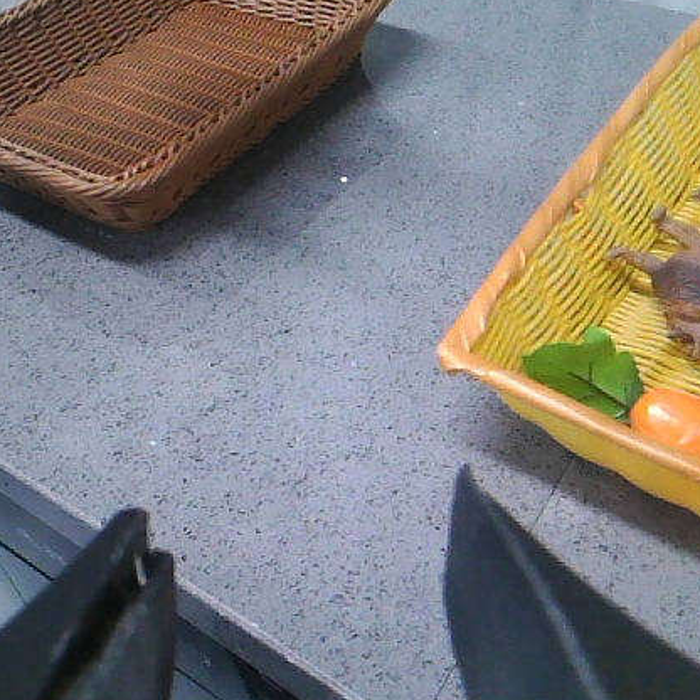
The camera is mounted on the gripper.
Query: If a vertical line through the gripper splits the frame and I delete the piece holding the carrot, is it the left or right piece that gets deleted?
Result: Right
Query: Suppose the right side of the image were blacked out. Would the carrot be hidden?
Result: Yes
